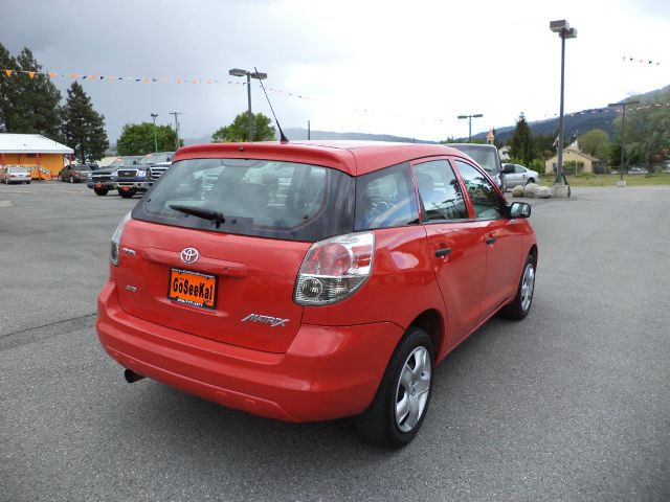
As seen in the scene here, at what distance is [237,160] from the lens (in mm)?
2982

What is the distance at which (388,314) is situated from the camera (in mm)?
2674

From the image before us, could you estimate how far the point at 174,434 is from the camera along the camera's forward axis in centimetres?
308

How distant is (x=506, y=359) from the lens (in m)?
4.24

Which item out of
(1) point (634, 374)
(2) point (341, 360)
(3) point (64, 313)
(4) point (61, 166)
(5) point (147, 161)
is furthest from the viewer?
(4) point (61, 166)

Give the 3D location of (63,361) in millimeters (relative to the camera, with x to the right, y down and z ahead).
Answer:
(-2027, 824, 4121)

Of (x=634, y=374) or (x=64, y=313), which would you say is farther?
(x=64, y=313)

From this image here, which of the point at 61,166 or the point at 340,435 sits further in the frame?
the point at 61,166

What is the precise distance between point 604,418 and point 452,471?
1.16 metres

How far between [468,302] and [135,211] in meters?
2.15

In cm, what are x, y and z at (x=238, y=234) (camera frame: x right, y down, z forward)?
(-47, -8, 267)

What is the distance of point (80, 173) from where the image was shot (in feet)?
151

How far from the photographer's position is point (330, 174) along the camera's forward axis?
2.72m

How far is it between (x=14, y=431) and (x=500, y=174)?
36.0 ft

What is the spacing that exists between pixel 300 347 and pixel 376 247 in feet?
1.97

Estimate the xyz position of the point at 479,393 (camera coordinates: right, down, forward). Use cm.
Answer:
(95, 94, 362)

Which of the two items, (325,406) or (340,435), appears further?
(340,435)

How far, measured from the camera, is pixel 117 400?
3498 mm

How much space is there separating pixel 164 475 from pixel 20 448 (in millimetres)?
870

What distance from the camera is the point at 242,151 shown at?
3004mm

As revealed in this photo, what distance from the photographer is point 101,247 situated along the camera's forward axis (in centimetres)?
940

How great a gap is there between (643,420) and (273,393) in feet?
7.43

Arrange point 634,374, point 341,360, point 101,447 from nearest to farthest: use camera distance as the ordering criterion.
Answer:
1. point 341,360
2. point 101,447
3. point 634,374
